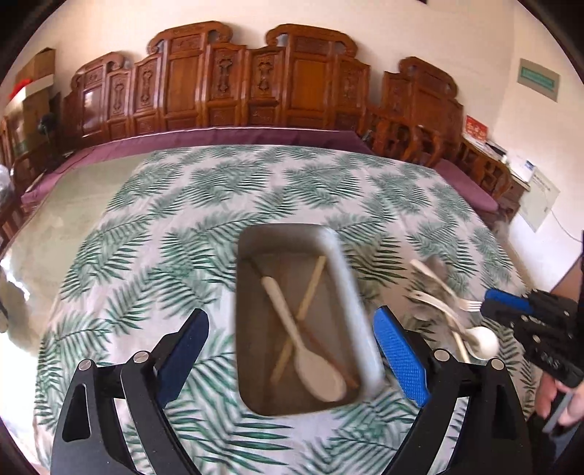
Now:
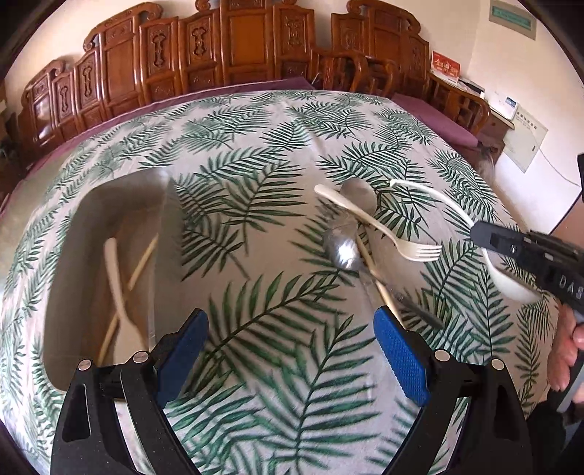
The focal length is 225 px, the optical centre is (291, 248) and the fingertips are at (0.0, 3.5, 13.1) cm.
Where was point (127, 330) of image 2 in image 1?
[310, 354]
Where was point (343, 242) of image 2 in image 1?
[432, 300]
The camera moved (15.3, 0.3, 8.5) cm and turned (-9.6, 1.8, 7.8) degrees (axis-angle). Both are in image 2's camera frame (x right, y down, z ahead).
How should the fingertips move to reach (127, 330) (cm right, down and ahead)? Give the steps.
Same point in image 1: (310, 354)
Lens distortion: too large to triangulate
Estimated depth ~ 13.7 cm
Right of the camera ~ -13.3 cm
Down from the camera ~ 6.6 cm
Offset = (right, down, depth) - fingertips = (-13.3, 6.6, 13.7) - (0.0, 3.5, 13.1) = (-13.3, 3.1, 0.6) cm
If I closed now, would that point be between the fingertips? no
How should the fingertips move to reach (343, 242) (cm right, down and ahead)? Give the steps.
Same point in image 1: (432, 300)
Lens distortion: too large to triangulate
Estimated depth ~ 18.3 cm
Right of the camera = (x - centre x) * depth / focal length = (343 - 291) * 18.3 / 225 = 4.2 cm
Down from the camera = (y - centre y) * depth / focal length = (242 - 248) * 18.3 / 225 = -0.5 cm
Offset = (right, down, depth) - fingertips = (4.2, -0.5, 18.3) - (0.0, 3.5, 13.1) = (4.2, -4.0, 5.2) cm
If I closed now, would that point be between the fingertips? no
